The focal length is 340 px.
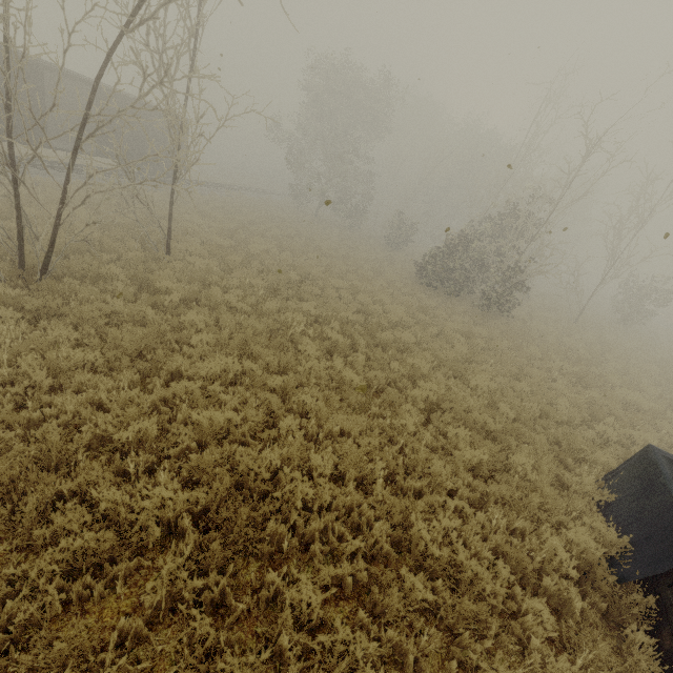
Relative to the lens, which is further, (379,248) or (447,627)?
(379,248)

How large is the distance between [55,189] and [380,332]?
56.9 feet

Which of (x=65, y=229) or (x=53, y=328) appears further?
(x=65, y=229)

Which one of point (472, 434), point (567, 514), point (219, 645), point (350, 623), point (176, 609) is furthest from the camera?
point (472, 434)

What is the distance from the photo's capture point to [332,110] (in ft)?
95.0

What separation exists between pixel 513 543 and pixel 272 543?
344 centimetres

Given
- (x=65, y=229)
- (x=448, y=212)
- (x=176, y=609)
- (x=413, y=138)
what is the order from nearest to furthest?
(x=176, y=609)
(x=65, y=229)
(x=448, y=212)
(x=413, y=138)

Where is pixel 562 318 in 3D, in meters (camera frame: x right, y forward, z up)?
(16.07, 23.97, 1.31)

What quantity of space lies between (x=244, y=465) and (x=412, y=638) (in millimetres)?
2859

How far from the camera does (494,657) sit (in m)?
4.02

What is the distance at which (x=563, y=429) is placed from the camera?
353 inches

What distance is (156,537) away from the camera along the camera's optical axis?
3910 millimetres

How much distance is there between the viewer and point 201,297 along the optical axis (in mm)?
10039

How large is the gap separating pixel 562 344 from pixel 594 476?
1245cm

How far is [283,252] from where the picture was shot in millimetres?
17328

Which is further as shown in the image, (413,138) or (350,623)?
(413,138)

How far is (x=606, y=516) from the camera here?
630cm

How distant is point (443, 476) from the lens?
227 inches

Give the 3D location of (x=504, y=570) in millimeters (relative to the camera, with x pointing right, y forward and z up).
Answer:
(2319, 4652, -3235)

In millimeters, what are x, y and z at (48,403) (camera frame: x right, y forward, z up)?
(-4507, 5273, -1046)

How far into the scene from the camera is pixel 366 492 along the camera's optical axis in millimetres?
5688
